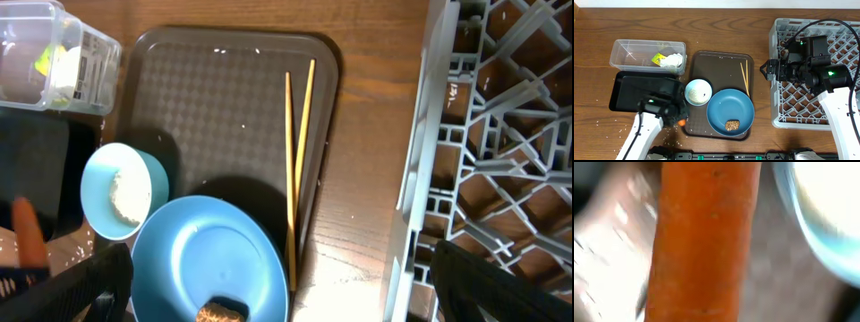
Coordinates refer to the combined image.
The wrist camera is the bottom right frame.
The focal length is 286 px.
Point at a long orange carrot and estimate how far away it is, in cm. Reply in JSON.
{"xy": [700, 243], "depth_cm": 7.0}
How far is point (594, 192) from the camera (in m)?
0.145
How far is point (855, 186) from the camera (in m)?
0.154
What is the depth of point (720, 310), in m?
0.073
